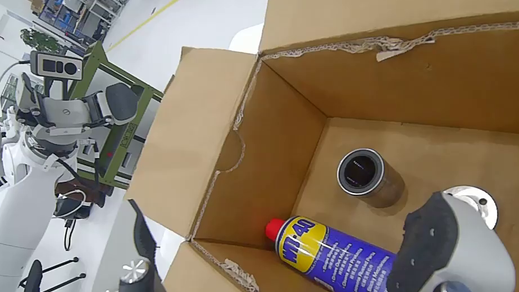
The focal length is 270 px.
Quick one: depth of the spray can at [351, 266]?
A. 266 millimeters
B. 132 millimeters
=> A
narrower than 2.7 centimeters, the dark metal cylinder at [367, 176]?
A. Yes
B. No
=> B
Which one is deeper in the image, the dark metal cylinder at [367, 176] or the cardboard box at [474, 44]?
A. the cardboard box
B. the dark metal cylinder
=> B
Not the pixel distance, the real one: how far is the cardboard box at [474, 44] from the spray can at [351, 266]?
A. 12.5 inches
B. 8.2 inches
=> B
